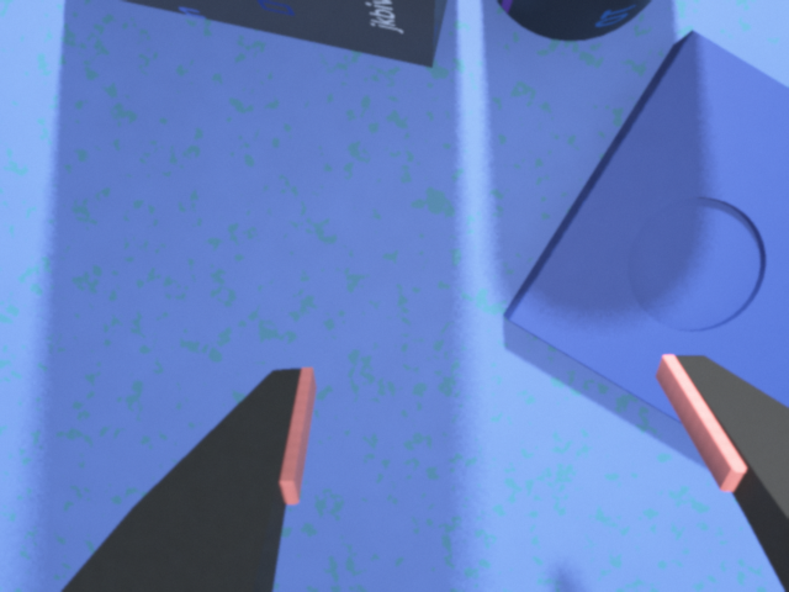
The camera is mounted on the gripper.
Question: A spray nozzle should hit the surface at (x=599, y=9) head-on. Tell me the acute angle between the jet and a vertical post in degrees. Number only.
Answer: 90

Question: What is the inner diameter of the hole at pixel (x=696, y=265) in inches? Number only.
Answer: 1.8

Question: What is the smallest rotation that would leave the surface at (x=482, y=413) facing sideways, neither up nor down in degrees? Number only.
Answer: 90

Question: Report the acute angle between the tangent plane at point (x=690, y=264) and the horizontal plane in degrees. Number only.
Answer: 0

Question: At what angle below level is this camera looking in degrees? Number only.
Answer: 83

